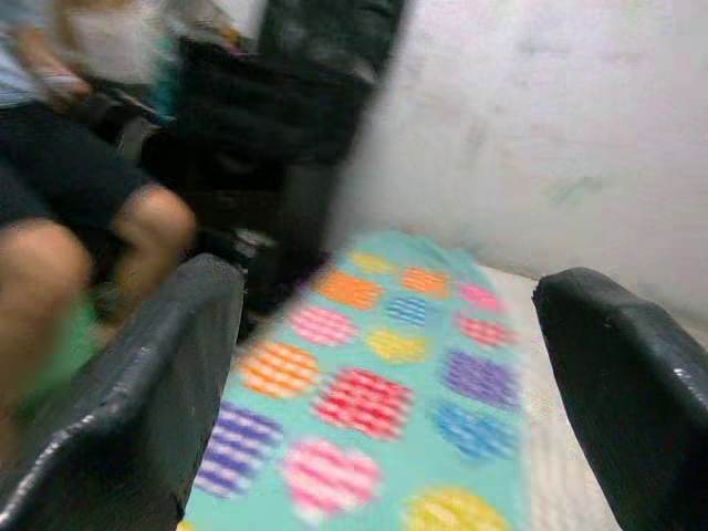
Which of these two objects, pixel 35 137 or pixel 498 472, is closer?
pixel 498 472

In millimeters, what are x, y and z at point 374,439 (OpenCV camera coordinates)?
(33, 252, 644)

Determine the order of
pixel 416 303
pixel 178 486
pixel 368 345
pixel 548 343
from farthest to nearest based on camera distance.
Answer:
1. pixel 416 303
2. pixel 368 345
3. pixel 548 343
4. pixel 178 486

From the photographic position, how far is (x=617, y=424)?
7.3 cm

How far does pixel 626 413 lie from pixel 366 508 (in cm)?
54.6

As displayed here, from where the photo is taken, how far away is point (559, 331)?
9.4 cm

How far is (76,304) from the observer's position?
78.5 centimetres

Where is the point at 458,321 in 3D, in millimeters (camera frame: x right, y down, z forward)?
(238, 130, 1005)

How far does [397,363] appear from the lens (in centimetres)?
82.0

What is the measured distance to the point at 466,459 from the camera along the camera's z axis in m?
0.64

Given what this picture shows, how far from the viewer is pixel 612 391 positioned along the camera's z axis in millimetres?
75

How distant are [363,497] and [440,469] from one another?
12.4cm

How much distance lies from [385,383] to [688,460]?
28.48 inches

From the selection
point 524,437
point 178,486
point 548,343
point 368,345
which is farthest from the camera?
point 368,345

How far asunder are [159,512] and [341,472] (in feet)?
1.86

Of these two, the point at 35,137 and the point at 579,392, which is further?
the point at 35,137

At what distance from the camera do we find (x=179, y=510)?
2.87 inches

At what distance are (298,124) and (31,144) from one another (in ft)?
1.73

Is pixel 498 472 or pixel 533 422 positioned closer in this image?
pixel 498 472

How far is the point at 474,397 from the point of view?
0.77 meters

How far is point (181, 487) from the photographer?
0.07 metres

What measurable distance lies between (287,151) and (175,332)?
1.04 meters

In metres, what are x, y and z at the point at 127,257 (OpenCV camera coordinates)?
(-0.472, -0.012, 0.952)
